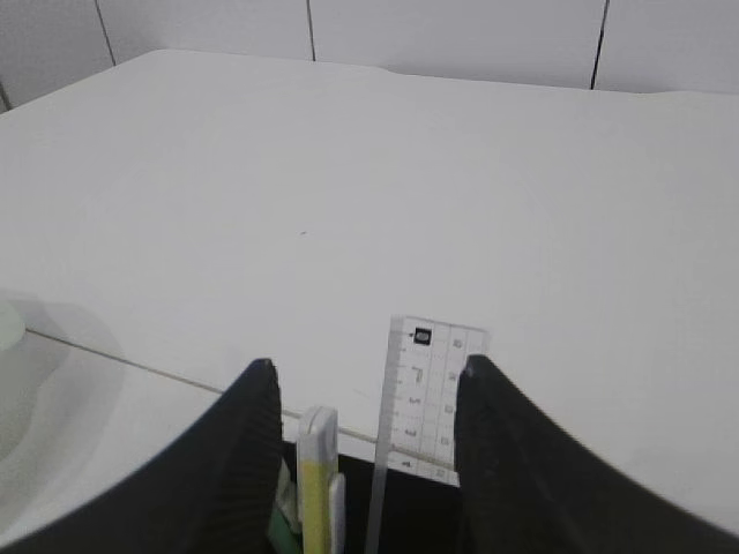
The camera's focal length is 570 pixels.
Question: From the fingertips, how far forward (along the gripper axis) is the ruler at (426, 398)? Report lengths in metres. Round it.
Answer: approx. 0.03 m

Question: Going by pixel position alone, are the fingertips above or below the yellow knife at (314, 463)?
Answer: above

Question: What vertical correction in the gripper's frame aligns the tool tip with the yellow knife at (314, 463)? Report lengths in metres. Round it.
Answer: 0.05 m down

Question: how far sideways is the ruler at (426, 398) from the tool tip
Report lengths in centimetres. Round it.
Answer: 2 cm to the right

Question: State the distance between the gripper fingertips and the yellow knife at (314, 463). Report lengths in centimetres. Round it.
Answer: approx. 6 cm

